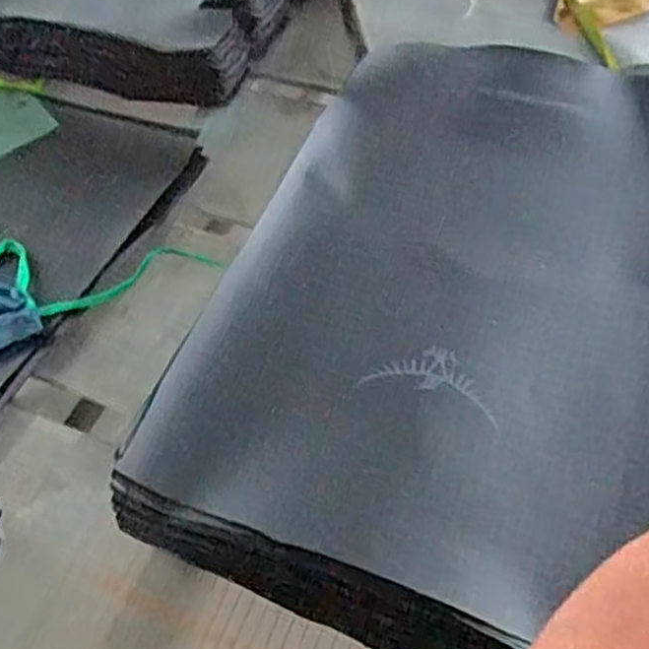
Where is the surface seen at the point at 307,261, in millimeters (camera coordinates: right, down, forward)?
(-12, -45, 547)

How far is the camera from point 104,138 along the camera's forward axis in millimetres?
788

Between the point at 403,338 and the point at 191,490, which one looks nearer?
the point at 191,490

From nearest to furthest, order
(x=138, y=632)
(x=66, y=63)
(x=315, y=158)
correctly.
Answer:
(x=138, y=632) → (x=315, y=158) → (x=66, y=63)

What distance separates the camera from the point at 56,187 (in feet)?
2.44

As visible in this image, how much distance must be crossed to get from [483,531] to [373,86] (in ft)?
1.33

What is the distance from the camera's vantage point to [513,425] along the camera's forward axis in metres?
0.48

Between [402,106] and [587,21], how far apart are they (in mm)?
313

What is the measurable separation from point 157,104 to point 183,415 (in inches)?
18.47

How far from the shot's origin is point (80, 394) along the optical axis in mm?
618

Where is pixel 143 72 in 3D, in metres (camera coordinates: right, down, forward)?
(-0.198, -0.276, 0.819)

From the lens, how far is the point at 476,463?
46.1 centimetres

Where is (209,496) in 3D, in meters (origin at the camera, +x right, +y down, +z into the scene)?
(-0.068, 0.101, 0.450)

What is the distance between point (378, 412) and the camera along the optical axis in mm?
485

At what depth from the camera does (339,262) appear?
1.814ft

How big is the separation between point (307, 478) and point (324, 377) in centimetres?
7.1

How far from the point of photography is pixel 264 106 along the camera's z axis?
2.708 feet

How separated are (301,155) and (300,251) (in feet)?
0.34

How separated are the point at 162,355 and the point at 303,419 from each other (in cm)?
20.2

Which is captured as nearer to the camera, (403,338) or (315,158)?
(403,338)

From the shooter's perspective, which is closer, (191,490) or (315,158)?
(191,490)

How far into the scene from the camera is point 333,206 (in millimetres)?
590

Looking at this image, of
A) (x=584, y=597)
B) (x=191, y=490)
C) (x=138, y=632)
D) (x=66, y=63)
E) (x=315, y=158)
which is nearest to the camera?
(x=584, y=597)
